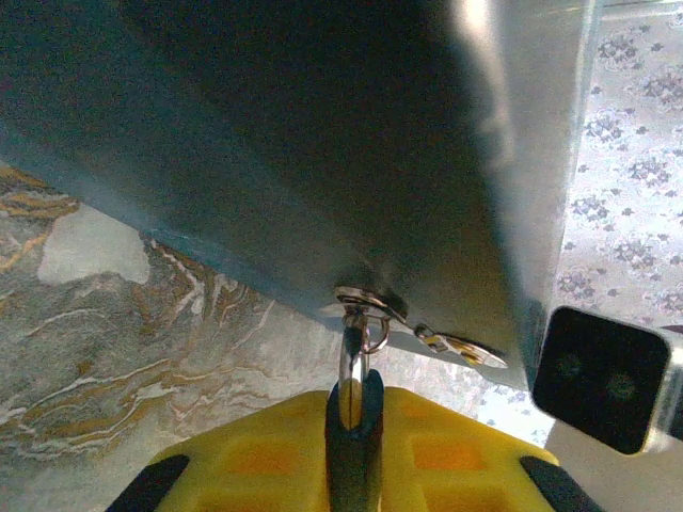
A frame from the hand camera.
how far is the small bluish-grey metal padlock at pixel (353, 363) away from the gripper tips 1.6 centimeters.
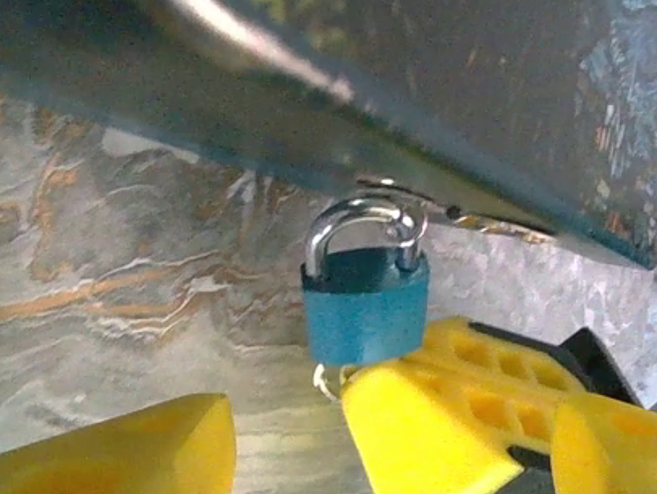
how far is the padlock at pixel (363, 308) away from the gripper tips 3.1 centimeters.
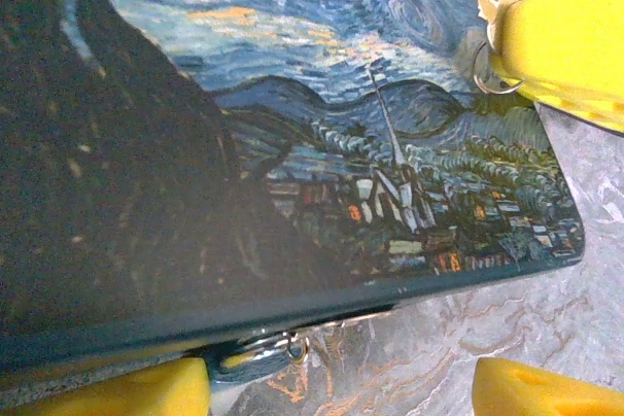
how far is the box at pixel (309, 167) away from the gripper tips 5.5 centimeters.
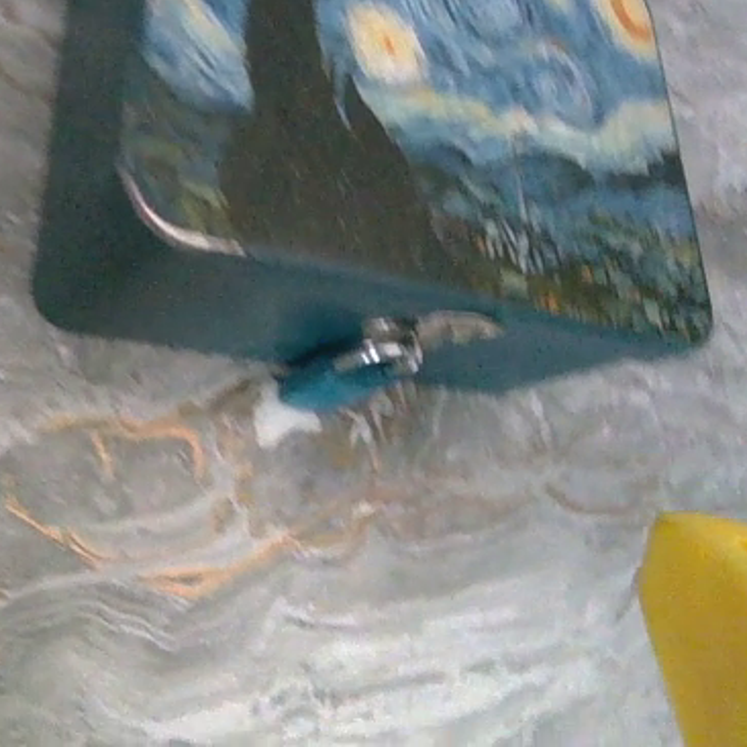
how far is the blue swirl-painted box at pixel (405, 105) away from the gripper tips 11.8 centimeters.
